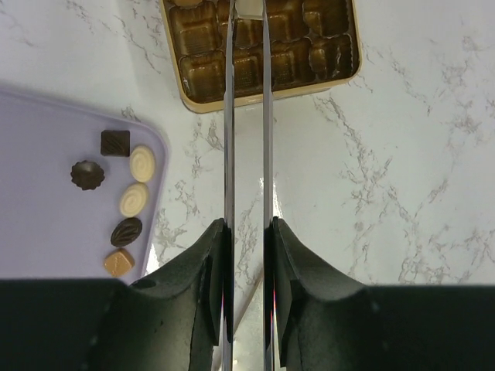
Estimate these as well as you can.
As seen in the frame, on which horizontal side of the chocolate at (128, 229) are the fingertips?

Right

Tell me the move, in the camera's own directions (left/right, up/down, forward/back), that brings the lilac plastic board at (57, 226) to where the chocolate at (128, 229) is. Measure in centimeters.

Right 7.3 cm, down 0.4 cm, forward 0.3 cm

